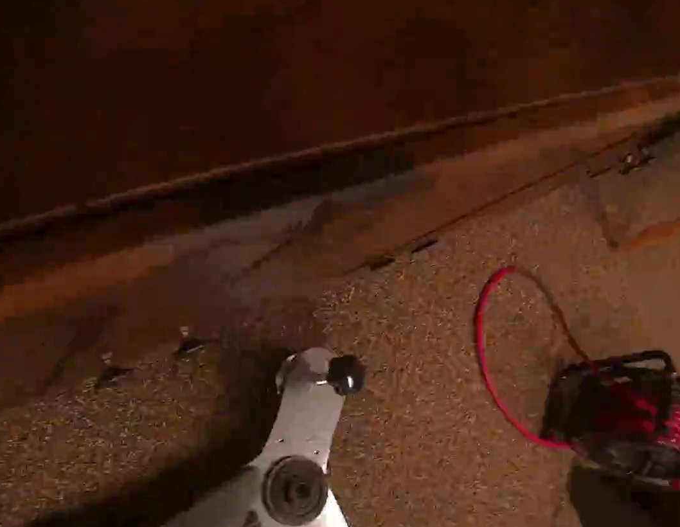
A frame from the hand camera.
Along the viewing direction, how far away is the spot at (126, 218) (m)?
0.19 m
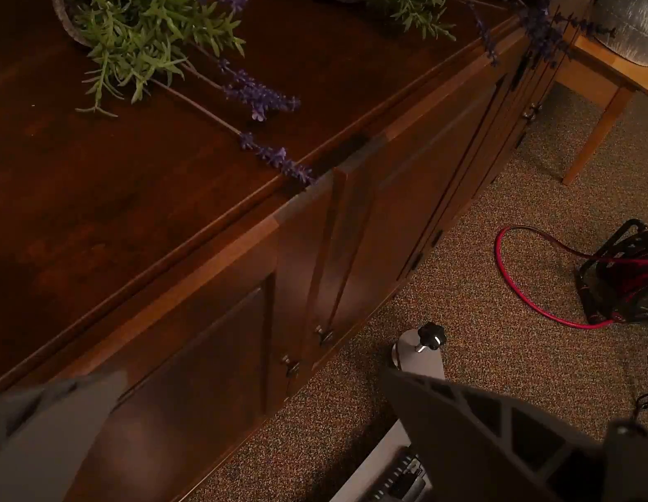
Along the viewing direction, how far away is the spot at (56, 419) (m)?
0.07 m
